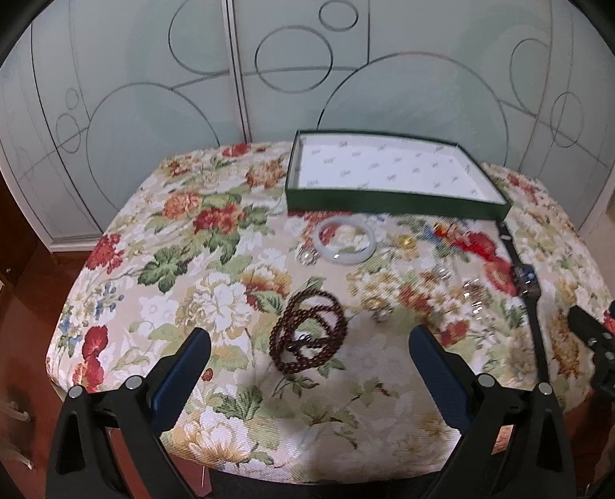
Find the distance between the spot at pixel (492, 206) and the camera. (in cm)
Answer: Estimated at 26.8 cm.
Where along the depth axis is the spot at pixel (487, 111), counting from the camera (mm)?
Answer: I'd estimate 377 mm.
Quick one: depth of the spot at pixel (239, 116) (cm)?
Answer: Looks like 46.0 cm.
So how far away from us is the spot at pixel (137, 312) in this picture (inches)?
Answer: 8.4 in or so.
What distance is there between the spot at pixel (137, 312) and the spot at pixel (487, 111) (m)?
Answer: Around 0.725 m.
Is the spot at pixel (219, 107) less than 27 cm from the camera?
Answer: no
